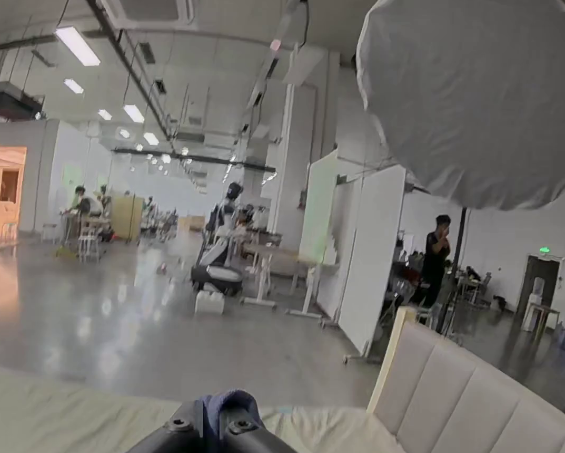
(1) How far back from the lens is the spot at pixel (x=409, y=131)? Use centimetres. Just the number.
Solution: 89.1
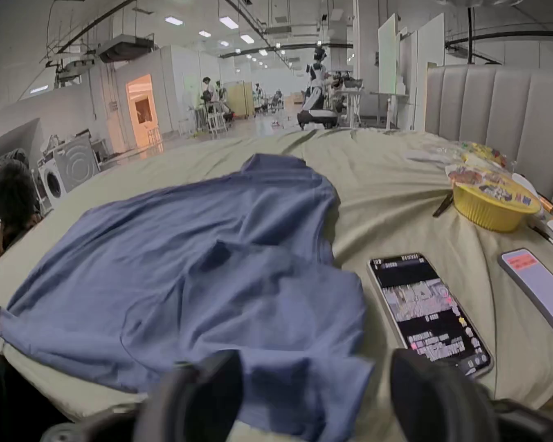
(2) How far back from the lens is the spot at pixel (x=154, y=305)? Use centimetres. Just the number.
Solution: 21.2
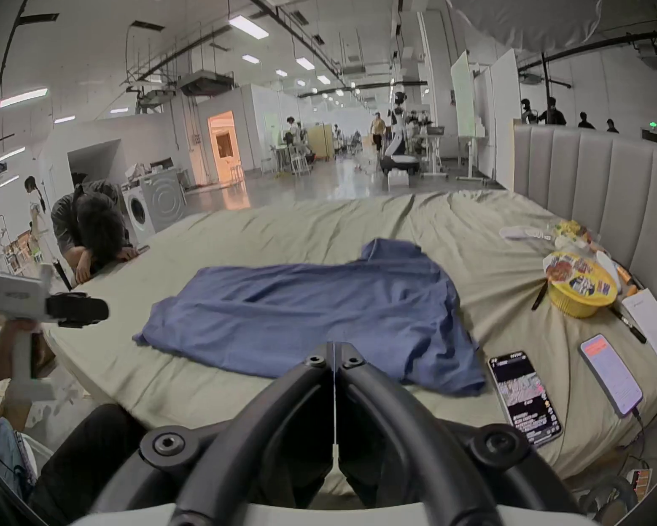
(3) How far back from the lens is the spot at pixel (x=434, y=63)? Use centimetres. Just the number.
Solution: 390.8
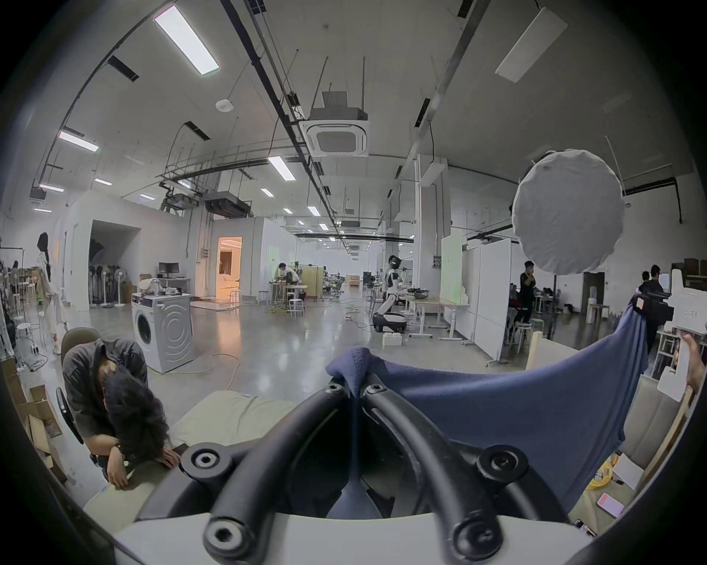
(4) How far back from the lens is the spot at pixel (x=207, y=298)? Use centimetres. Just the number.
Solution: 589.4
